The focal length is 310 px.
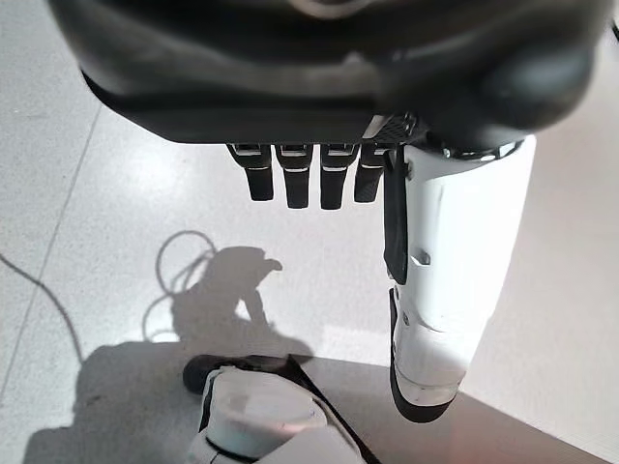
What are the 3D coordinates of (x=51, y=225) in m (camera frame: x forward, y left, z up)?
(0.482, 0.408, 0.005)

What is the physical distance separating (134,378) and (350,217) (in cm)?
46.4

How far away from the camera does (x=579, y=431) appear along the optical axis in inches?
27.21

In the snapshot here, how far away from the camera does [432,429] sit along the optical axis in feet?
1.912

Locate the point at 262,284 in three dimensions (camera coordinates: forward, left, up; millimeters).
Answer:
(560, 98, -100)

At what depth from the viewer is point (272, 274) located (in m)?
0.572

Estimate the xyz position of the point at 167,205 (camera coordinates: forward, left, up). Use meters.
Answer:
(0.547, 0.260, 0.041)

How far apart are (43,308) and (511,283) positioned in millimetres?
911

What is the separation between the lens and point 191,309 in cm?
50.9

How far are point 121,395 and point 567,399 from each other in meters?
0.892

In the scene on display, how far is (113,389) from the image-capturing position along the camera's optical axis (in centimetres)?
44.6

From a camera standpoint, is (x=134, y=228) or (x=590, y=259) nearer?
(x=134, y=228)

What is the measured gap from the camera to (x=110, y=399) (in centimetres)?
44.1

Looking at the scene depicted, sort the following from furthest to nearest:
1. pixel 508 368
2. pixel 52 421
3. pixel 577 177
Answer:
pixel 577 177 > pixel 508 368 > pixel 52 421

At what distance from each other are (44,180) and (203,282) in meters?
0.296

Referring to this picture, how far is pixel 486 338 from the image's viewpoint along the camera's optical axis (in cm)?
68.3

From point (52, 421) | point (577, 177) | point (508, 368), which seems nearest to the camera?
point (52, 421)

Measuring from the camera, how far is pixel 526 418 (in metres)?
0.657

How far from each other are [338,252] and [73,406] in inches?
18.46

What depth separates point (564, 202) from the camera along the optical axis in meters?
0.914

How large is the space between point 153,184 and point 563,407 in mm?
972

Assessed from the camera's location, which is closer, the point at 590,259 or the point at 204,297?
the point at 204,297

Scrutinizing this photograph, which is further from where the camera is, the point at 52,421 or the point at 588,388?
the point at 588,388
